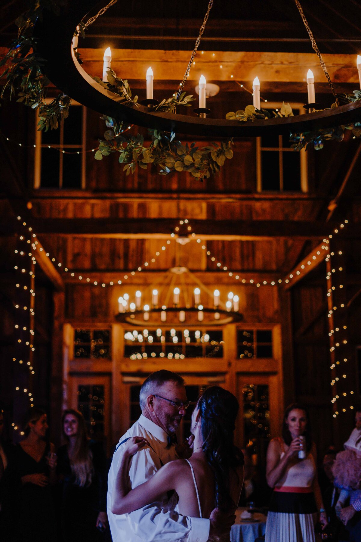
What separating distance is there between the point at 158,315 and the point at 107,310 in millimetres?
962

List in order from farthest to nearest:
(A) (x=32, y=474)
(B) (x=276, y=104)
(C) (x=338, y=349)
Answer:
(B) (x=276, y=104) > (C) (x=338, y=349) > (A) (x=32, y=474)

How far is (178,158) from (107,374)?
8.29 m

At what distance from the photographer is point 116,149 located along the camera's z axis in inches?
103

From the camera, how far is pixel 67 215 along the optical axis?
9922mm

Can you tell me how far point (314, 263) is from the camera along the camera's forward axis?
9.07 m

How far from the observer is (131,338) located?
34.7ft

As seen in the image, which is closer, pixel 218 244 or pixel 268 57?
pixel 268 57

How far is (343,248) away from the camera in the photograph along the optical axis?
8.34 metres

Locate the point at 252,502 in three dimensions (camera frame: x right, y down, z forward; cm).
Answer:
(65, 211, 529)

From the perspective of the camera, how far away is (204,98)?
2.42m

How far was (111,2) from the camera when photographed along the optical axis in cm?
251

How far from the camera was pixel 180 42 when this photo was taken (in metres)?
5.28

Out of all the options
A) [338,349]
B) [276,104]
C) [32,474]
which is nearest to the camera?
[32,474]

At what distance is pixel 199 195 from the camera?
9977 mm

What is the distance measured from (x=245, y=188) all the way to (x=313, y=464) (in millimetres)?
6595

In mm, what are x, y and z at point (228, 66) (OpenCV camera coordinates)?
(433, -1834, 5211)

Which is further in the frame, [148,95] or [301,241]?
[301,241]

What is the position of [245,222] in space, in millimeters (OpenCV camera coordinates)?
(895, -665, 8062)

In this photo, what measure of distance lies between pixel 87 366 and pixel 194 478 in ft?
28.2

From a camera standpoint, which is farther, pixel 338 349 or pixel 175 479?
pixel 338 349

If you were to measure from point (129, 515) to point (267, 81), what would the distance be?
170 inches

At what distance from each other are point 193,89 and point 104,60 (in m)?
4.66
